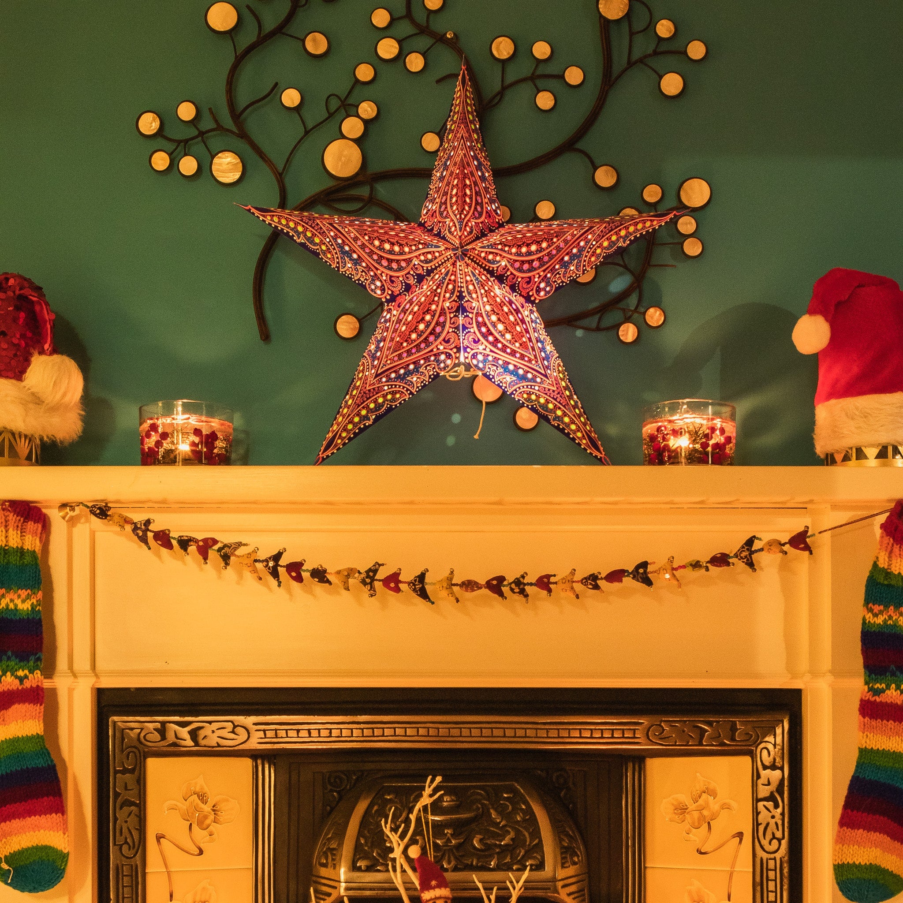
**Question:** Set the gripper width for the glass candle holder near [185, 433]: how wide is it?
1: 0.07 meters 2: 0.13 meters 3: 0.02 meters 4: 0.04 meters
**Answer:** 2

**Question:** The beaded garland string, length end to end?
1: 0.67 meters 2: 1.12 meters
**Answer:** 2

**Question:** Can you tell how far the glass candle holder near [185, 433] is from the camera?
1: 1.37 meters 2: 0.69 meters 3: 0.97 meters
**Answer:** 1

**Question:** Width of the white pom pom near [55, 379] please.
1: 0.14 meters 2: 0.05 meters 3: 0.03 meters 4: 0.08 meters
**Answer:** 4

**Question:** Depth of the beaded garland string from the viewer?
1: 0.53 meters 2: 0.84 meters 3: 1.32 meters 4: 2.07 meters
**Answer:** 3

